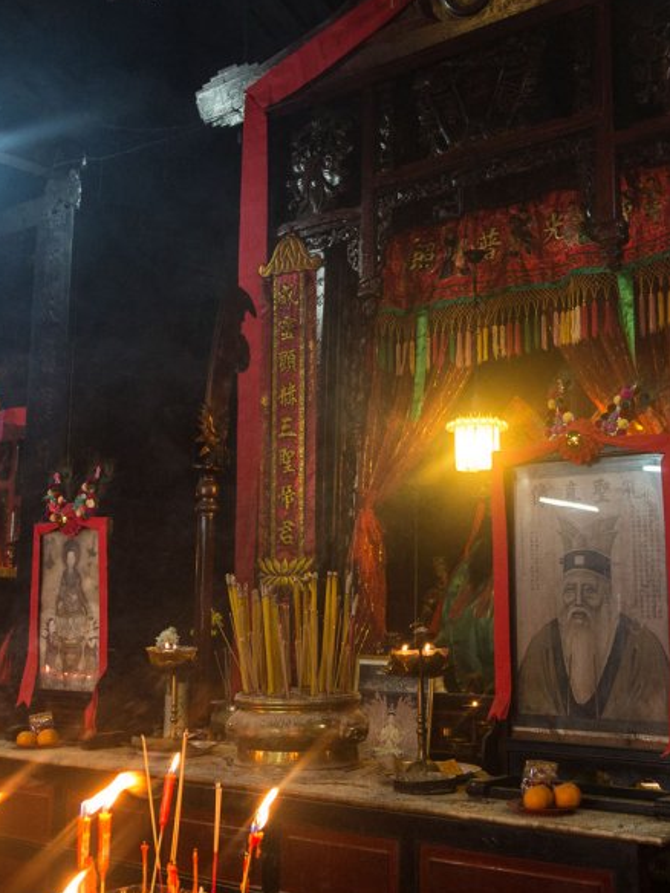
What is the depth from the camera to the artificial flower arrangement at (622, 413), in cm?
376.8
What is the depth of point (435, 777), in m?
3.703
